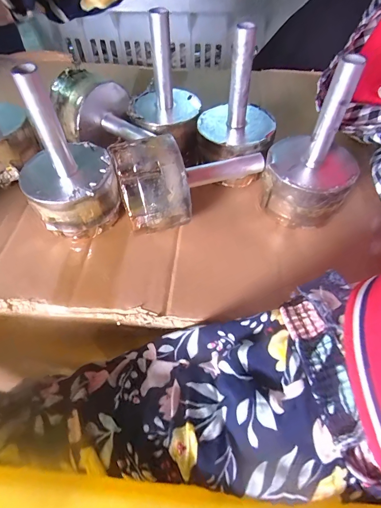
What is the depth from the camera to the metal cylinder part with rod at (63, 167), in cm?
20.1
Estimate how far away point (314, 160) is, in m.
0.174
